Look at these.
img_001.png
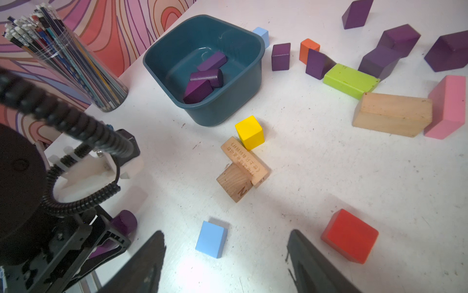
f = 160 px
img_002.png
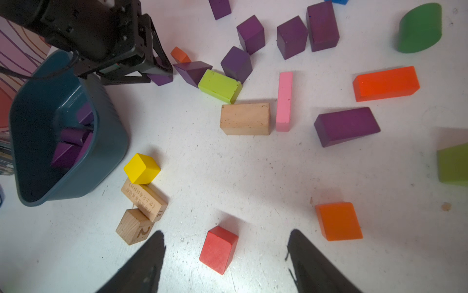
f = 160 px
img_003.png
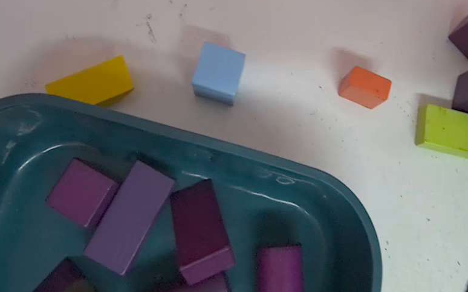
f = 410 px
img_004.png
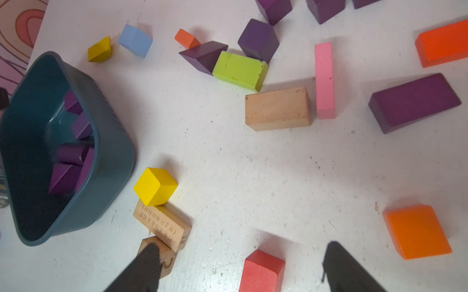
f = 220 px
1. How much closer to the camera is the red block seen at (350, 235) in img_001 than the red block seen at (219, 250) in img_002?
3.0 centimeters.
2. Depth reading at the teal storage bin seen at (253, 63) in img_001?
23.2 centimeters.
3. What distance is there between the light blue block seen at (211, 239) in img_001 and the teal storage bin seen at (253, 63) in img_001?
22.2 centimeters.
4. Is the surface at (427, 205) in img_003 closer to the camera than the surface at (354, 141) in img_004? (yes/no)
No.
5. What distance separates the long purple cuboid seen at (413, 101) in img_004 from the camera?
16.8 centimeters.
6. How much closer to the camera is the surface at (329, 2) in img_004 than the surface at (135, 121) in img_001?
16.0 centimeters.
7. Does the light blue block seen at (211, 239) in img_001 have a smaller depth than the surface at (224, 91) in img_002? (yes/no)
Yes.
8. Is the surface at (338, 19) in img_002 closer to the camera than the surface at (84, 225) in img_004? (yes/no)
Yes.
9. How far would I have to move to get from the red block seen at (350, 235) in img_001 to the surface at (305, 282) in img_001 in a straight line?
9.7 centimeters.
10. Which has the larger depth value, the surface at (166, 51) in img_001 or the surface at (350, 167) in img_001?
The surface at (166, 51) in img_001.
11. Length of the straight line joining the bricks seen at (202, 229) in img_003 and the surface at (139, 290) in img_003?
6.1 centimeters.
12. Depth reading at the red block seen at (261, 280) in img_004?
18.8 centimeters.
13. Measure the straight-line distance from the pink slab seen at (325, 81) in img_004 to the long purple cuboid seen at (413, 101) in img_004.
6.9 centimeters.
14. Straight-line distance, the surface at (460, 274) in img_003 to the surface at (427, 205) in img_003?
4.9 centimeters.
